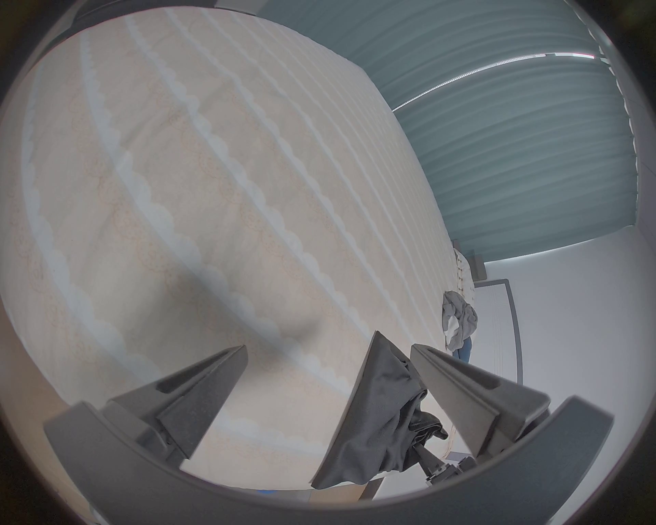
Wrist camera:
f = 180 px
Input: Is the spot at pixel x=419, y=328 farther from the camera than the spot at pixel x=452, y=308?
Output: no
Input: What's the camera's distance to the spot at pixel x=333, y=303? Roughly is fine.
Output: 196 millimetres
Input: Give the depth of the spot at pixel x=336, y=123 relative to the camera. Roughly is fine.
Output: 277 millimetres
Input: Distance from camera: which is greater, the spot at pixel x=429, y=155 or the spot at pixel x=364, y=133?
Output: the spot at pixel x=429, y=155
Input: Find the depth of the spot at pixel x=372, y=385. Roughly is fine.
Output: 191 millimetres
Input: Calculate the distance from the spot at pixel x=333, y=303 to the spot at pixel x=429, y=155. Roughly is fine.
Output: 1527 millimetres
